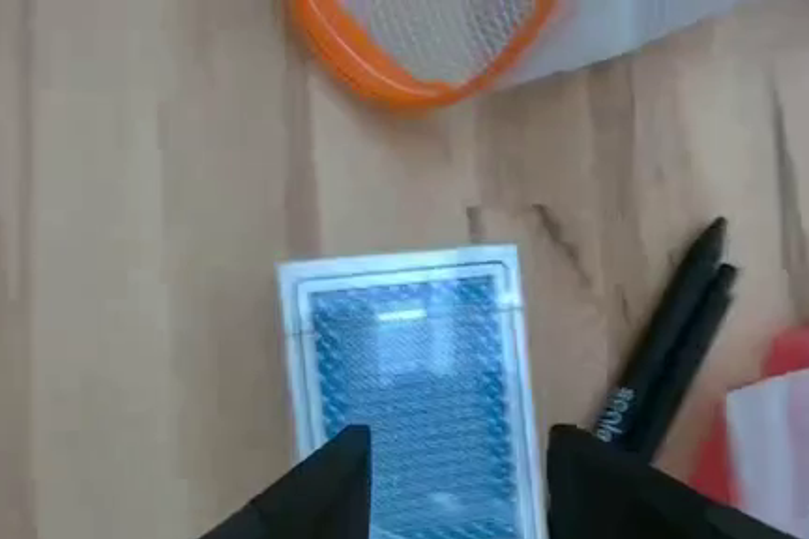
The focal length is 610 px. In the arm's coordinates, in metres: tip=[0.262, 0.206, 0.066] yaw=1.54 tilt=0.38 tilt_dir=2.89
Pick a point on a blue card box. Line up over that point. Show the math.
Blue card box: pixel (412, 405)
Going straight down, the gripper lands at: (420, 410)
Error right in the picture ≈ -0.002 m
Error up in the picture ≈ 0.001 m
Picture right, in the arm's axes = (cos(yaw), sin(yaw)) = (cos(1.54), sin(1.54)) = (0.031, 1.000)
Picture up, in the arm's axes = (-sin(yaw), cos(yaw)) = (-1.000, 0.031)
Move = error right · picture right + error up · picture up = -0.002 · (0.031, 1.000) + 0.001 · (-1.000, 0.031) = (-0.001, -0.002) m
New position = tip + move = (0.262, 0.206) + (-0.001, -0.002) = (0.261, 0.204) m
Length of the move = √((-0.001)² + (-0.002)²) = 0.002 m
Already lined up (within 0.02 m)? 0.002 < 0.02, so yes
